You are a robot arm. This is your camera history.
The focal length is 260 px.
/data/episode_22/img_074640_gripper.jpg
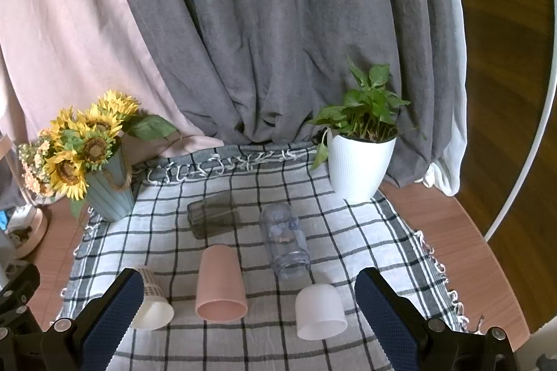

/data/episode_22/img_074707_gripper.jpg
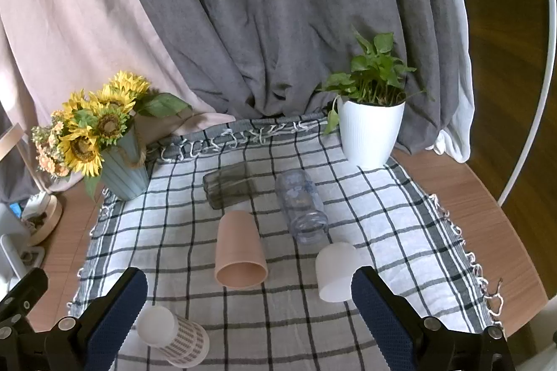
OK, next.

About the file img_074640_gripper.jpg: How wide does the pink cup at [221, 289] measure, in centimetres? The pink cup at [221, 289] is approximately 6.8 cm in width.
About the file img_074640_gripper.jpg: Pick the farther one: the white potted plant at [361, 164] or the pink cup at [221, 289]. Out of the white potted plant at [361, 164] and the pink cup at [221, 289], the one further from the camera is the white potted plant.
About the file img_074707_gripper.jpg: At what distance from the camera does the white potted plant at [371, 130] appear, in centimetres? The white potted plant at [371, 130] has a depth from the camera of 43.4 cm.
